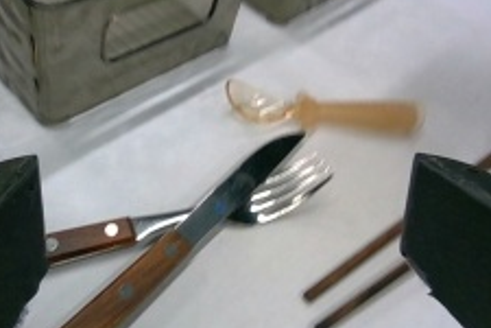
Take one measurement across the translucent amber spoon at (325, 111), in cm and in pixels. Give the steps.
Physical size: about 12.0 cm
Endpoints: (230, 99), (420, 123)
Size in the image = sqrt((420 - 230)^2 + (123 - 99)^2) = 192 px
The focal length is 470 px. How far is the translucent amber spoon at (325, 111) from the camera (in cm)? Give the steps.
Distance from the camera = focal length * physical size / size in the image = 470 * 12.0 / 192 = 29.4 cm
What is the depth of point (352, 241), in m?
0.240
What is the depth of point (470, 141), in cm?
30.9
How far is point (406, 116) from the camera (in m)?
0.293
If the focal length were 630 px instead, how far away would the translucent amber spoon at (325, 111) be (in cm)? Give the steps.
Distance from the camera = focal length * physical size / size in the image = 630 * 12.0 / 192 = 39.4 cm
